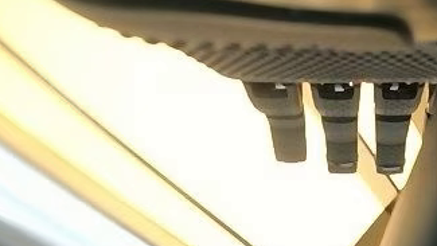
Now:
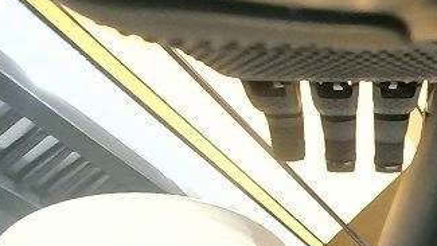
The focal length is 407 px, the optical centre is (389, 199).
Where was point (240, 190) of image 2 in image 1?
out of view
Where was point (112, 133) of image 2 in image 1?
[32, 236]
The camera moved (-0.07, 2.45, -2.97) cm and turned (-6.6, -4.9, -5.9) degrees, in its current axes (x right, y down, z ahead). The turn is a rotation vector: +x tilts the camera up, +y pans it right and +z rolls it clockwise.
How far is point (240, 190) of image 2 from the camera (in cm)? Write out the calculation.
Match in image 1: out of view, so can't triangulate
Depth by eye ≈ 59.9 cm
